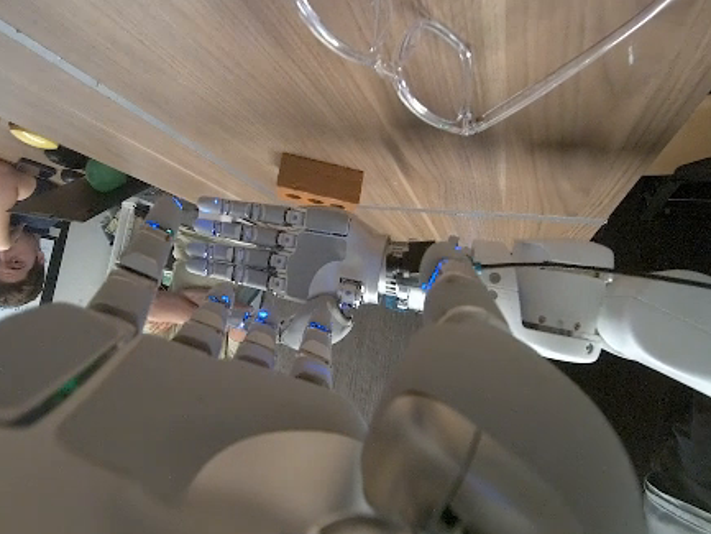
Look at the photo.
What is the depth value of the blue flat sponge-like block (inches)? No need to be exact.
This image doesn't seem to have a blue flat sponge-like block in it.
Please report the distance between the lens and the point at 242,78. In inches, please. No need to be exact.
The depth is 11 in.
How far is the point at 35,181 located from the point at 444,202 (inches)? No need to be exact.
About 49 in, straight-line.
